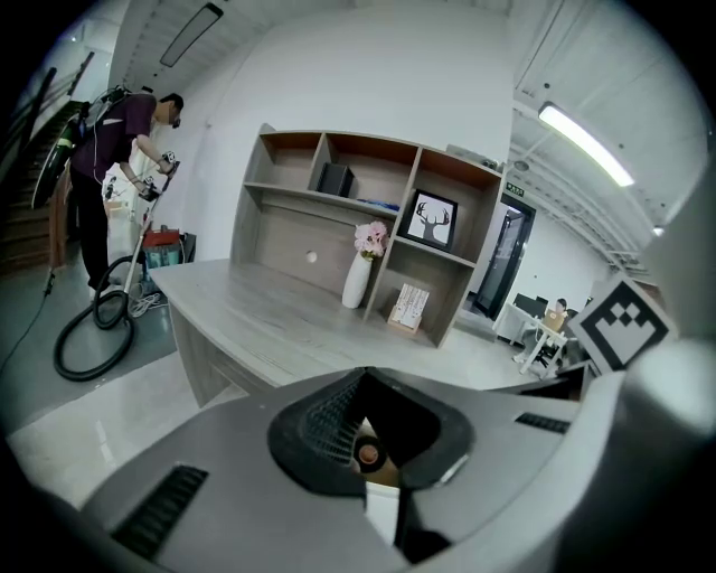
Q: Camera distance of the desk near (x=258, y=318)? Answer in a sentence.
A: As far as I can tell, the desk near (x=258, y=318) is 0.367 meters from the camera.
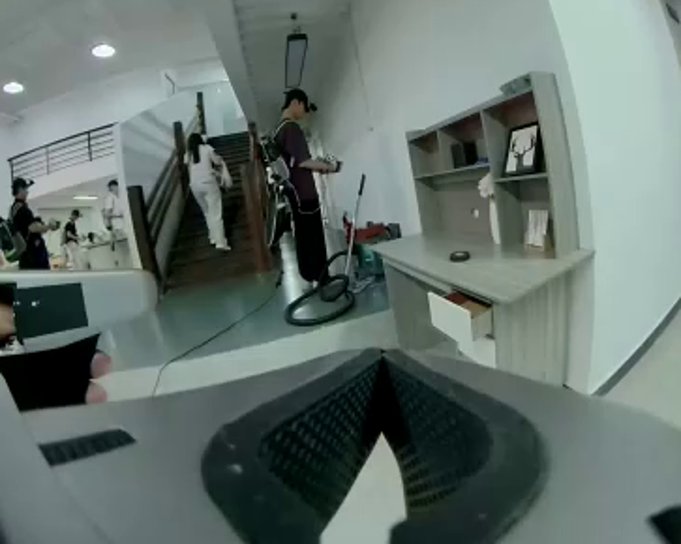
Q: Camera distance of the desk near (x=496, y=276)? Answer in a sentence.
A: As far as I can tell, the desk near (x=496, y=276) is 0.765 meters from the camera.
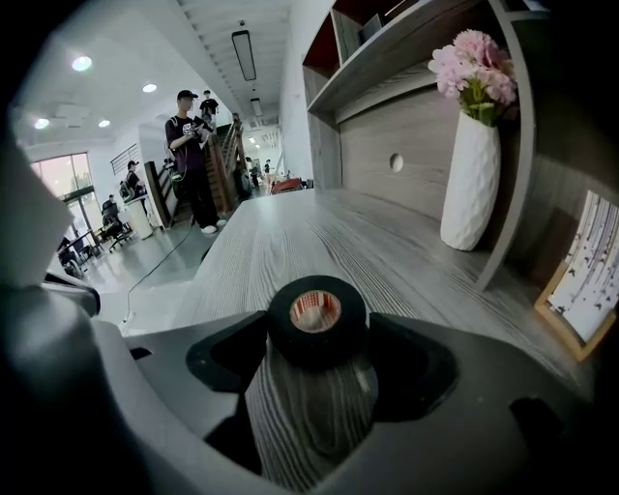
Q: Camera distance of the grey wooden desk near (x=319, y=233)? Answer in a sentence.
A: As far as I can tell, the grey wooden desk near (x=319, y=233) is 0.250 meters from the camera.
